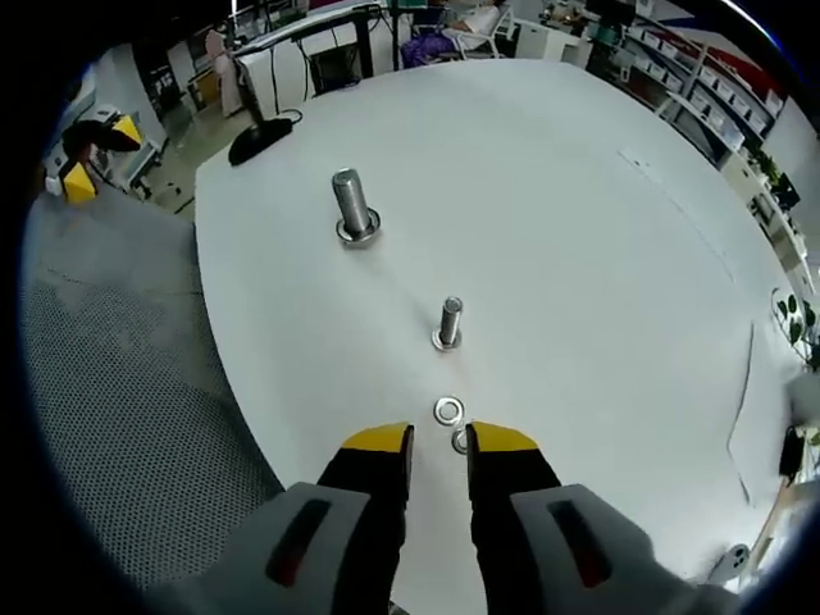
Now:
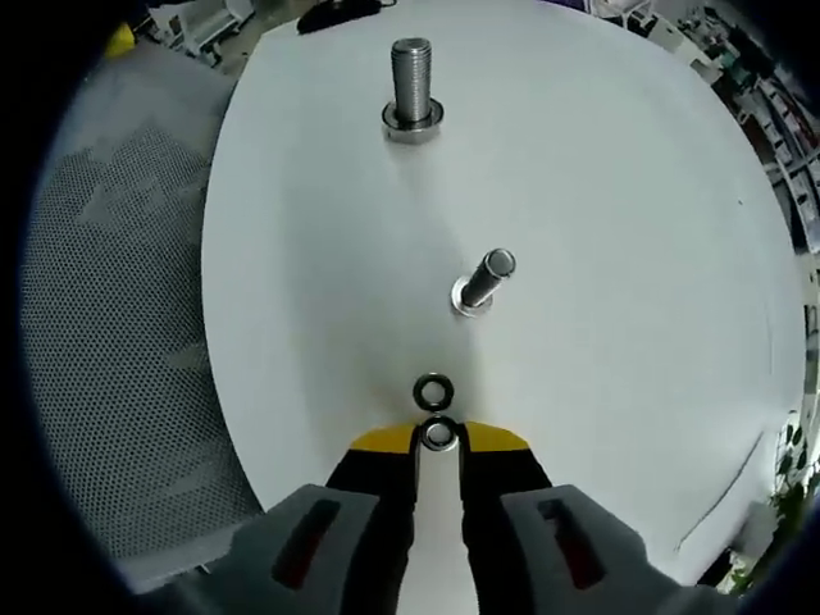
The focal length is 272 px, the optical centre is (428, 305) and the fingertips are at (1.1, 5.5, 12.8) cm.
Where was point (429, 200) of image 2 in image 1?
[392, 283]
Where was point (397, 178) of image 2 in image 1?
[361, 272]
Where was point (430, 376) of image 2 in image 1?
[443, 400]
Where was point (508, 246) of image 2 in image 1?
[457, 294]
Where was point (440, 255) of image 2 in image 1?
[413, 318]
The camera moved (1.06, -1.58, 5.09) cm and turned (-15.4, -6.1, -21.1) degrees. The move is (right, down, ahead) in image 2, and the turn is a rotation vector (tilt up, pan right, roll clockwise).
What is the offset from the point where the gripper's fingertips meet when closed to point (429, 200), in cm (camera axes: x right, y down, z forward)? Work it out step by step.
Match in image 1: (392, 283)
Lens distortion: small
Without the rotation = (392, 283) rotated by (15.4, 6.1, 21.1) degrees = (444, 201)
Shift in x = 444 − 429 = 15 px
Pixels from centre = 444 − 428 = 16 px
Depth = (focal length × move right − pixels from centre × move ahead) / shift = (272 × 1.06 − 16 × 5.09) / 15 = (288.32 − 81.44) / 15 = 206.88 / 15 = 13.8 cm
Right of the camera ≈ 0.1 cm
Down from the camera ≈ -5.7 cm
From the fingertips = (right, down, depth) − fingertips = (0.1, -5.7, 13.8) − (1.1, 5.5, 12.8) = (-1.0, -11.2, 1.0) cm
Between the fingers? no
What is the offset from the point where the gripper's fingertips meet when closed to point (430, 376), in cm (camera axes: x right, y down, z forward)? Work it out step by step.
Match in image 1: (443, 400)
Lens distortion: too large to triangulate
Depth by eye ≈ 12.5 cm
Right of the camera = (x − centre x) × depth / focal length = (430 − 428) × 12.5 / 272 = 0.1 cm
Down from the camera = (y − centre y) × depth / focal length = (376 − 305) × 12.5 / 272 = 3.3 cm
From the fingertips = (right, down, depth) − fingertips = (0.1, 3.3, 12.5) − (1.1, 5.5, 12.8) = (-1.0, -2.2, -0.3) cm
Between the fingers? no
